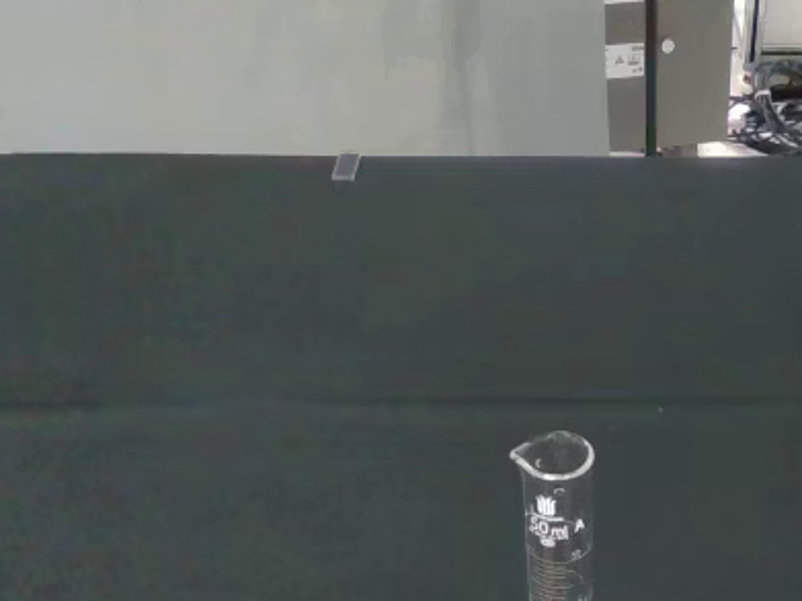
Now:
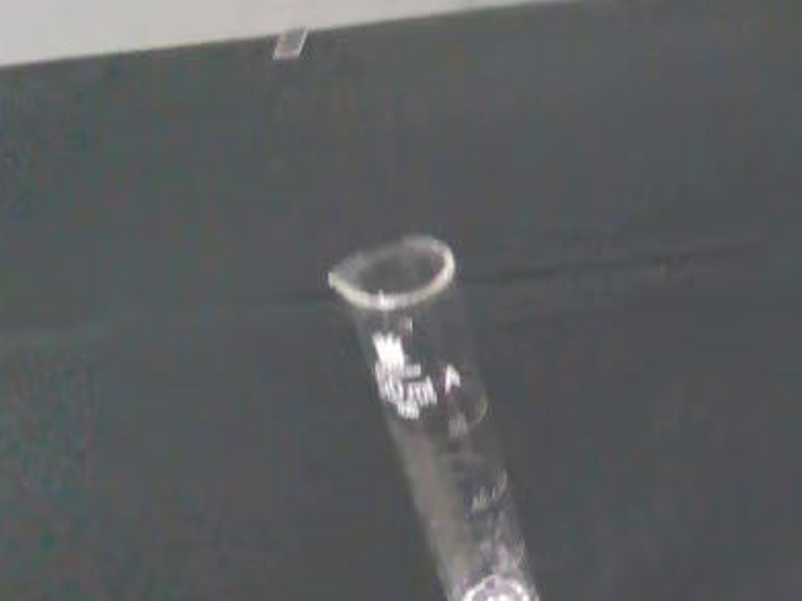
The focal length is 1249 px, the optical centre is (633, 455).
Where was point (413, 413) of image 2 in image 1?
[550, 544]
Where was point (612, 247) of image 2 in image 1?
[621, 384]
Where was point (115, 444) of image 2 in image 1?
[223, 510]
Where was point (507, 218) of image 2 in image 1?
[536, 349]
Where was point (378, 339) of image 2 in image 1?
[540, 498]
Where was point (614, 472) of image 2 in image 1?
[624, 572]
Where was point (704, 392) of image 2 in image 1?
[694, 514]
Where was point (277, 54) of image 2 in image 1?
[335, 176]
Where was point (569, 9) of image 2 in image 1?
[584, 166]
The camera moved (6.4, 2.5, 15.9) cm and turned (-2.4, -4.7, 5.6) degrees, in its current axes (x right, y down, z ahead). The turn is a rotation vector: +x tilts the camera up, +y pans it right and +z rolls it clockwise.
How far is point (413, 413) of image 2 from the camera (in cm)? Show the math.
Match in image 1: (550, 544)
Lens distortion: small
With the camera's turn undone = (550, 544) rotated by (2.4, 4.7, -5.6) degrees = (659, 494)
Parallax in x = 659 - 413 = 246 px
Pixels from centre = 659 - 633 = 26 px
Depth = (focal length * move right - pixels from centre * move ahead) / parallax = (1249 * 6.4 - 26 * 15.9) / 246 = (7993.6 - 413.4) / 246 = 7580.2 / 246 = 30.8 cm
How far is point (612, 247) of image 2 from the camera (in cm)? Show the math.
Match in image 1: (621, 384)
Lens distortion: small
With the camera's turn undone = (621, 384) rotated by (2.4, 4.7, -5.6) degrees = (714, 328)
Parallax in x = 714 - 612 = 102 px
Pixels from centre = 714 - 633 = 81 px
Depth = (focal length * move right - pixels from centre * move ahead) / parallax = (1249 * 6.4 - 81 * 15.9) / 102 = (7993.6 - 1287.9) / 102 = 6705.7 / 102 = 65.7 cm
